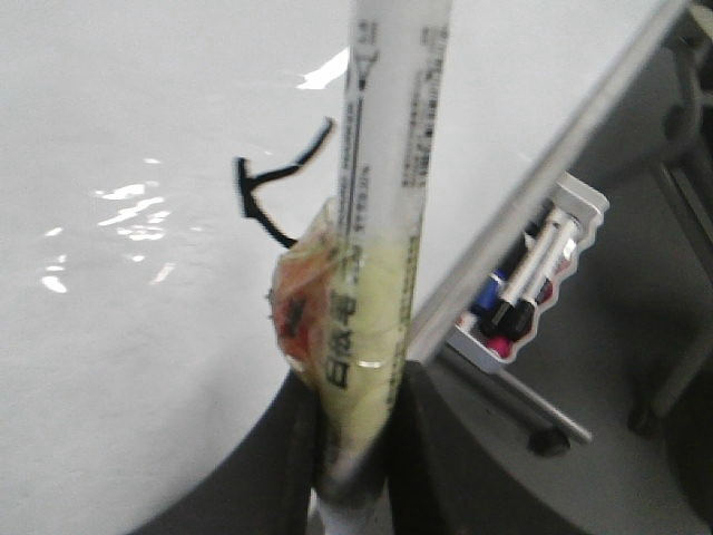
- depth to the surface at (84, 508): 6.4 inches
- estimated depth of the surface at (281, 323): 4.2 inches
- the surface at (88, 22) camera distance: 6.4 inches
- the surface at (437, 340) compared to the surface at (80, 461), nearer: the surface at (80, 461)
- real distance the surface at (281, 323) to the surface at (88, 22): 4.6 inches
- 3D dist the surface at (80, 461) to the surface at (272, 64): 5.7 inches
